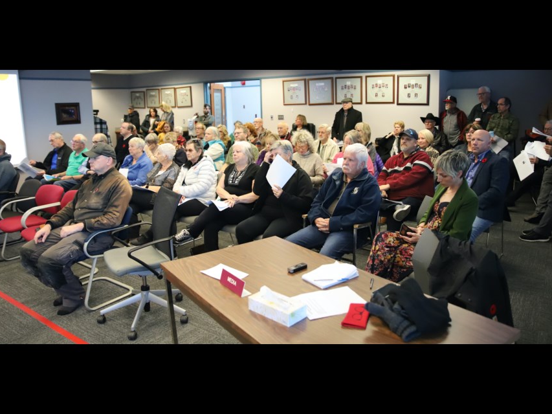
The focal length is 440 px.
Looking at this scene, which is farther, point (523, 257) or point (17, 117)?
point (17, 117)

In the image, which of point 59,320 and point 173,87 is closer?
point 59,320

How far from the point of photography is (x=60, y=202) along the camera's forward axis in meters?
4.38

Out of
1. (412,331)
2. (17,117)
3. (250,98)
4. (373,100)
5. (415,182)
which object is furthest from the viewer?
(250,98)

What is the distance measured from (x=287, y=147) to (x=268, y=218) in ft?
2.26

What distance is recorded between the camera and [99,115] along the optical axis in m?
15.2

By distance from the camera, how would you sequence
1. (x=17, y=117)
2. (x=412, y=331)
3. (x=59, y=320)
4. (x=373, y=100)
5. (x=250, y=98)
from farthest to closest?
(x=250, y=98) → (x=373, y=100) → (x=17, y=117) → (x=59, y=320) → (x=412, y=331)

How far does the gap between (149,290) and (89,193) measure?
3.39ft

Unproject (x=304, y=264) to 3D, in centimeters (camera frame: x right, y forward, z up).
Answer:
(15, 236, -31)

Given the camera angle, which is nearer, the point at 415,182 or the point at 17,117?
the point at 415,182

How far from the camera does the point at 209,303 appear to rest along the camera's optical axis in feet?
6.59

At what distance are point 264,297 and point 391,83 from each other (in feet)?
24.9

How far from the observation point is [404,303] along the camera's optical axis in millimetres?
1661

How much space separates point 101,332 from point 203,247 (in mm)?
1533

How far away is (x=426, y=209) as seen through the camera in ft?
11.9

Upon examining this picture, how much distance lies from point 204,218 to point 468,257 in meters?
2.71

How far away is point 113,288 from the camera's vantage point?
3964 mm

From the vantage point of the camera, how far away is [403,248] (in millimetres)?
3103

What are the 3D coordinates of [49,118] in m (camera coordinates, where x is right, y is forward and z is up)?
(-4.11, 7.96, 1.61)

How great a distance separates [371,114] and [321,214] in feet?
19.4

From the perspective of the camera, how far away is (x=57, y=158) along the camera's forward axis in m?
6.54

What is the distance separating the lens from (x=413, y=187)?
4358mm

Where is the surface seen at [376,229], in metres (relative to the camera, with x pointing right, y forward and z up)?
(0.87, 3.78, -0.20)
